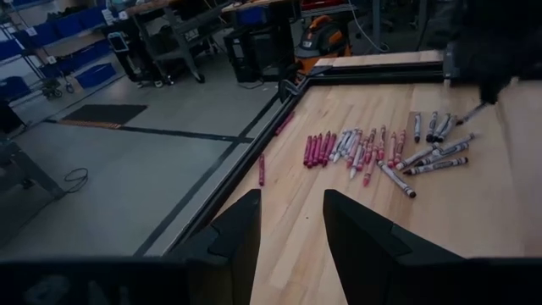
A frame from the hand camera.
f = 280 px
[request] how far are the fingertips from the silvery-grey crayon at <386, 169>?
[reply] 34.9 cm.
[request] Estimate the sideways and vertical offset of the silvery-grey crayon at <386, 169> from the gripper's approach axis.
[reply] 16.3 cm right, then 10.9 cm down.
